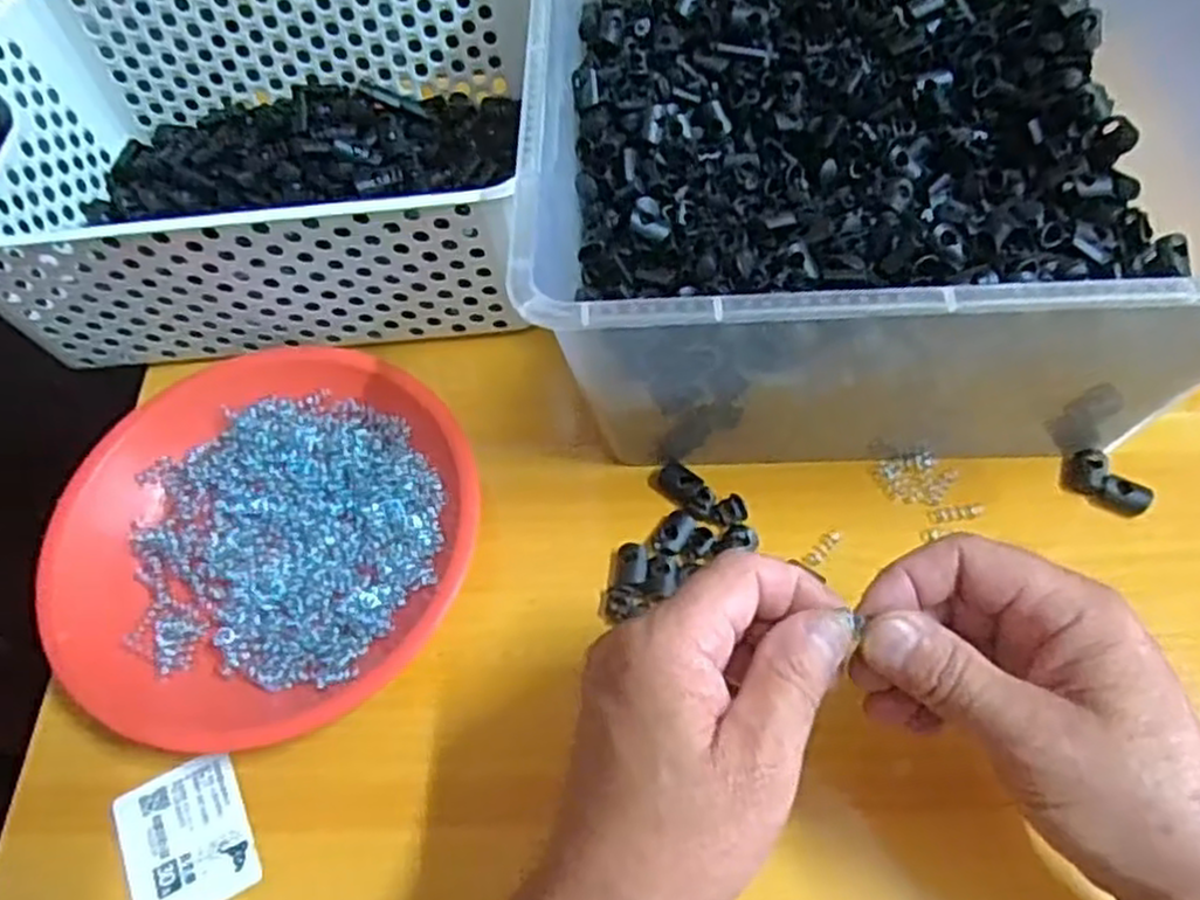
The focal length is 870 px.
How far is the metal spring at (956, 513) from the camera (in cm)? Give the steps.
Edges: (928, 516), (983, 509)
Physical size ~ 2.6 cm
Size in pixels = sqrt((983 - 928)**2 + (516 - 509)**2) = 55 px
Distance from the camera = focal length * physical size / size in pixels = 870 * 2.6 / 55 = 41.1 cm
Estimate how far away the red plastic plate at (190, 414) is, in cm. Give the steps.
Edges: (38, 553), (473, 550)
Physical size ~ 20.5 cm
Size in pixels = sqrt((473 - 38)**2 + (553 - 550)**2) = 435 px
Distance from the camera = focal length * physical size / size in pixels = 870 * 20.5 / 435 = 41.0 cm
